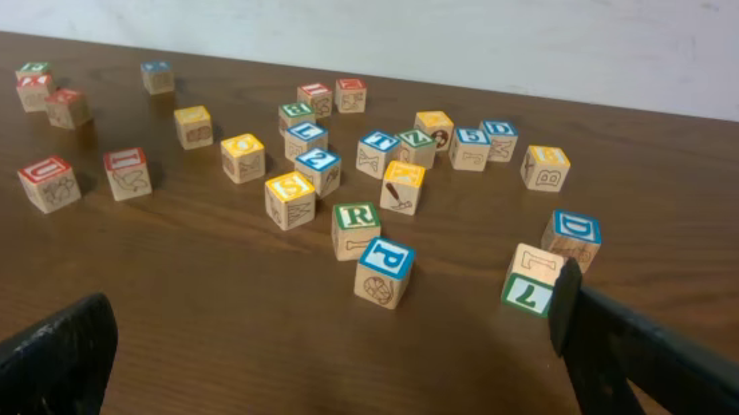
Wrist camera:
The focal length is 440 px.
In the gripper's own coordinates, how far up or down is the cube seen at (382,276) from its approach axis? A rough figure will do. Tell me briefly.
It's 101 millimeters down in the gripper's frame.

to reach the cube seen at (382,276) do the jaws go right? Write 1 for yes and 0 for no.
1

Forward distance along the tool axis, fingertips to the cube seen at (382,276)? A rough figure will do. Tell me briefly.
It's 149 millimeters.

